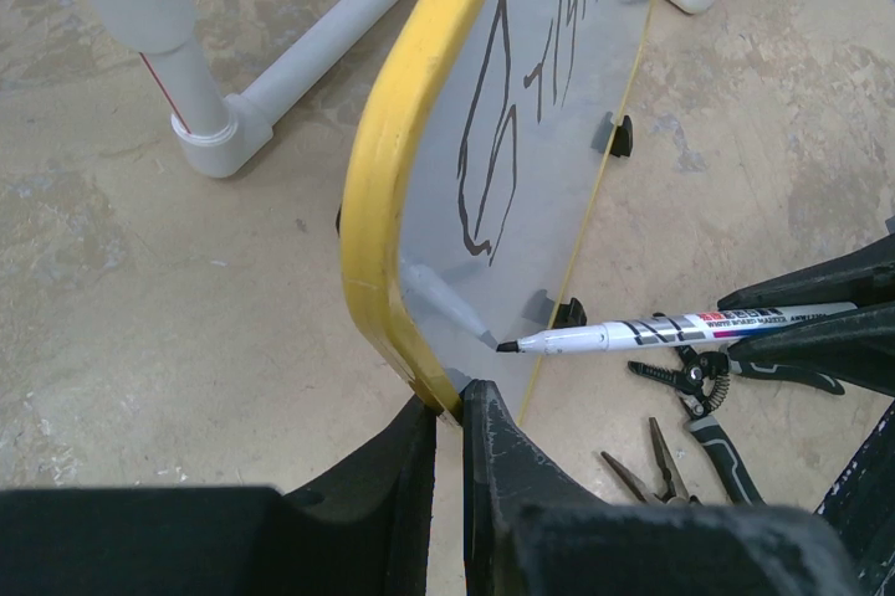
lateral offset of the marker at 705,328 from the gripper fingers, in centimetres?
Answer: right 8 centimetres
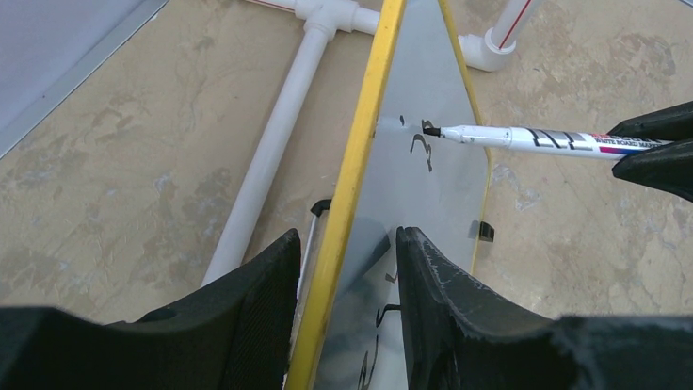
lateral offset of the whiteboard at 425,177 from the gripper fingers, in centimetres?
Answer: right 3 centimetres
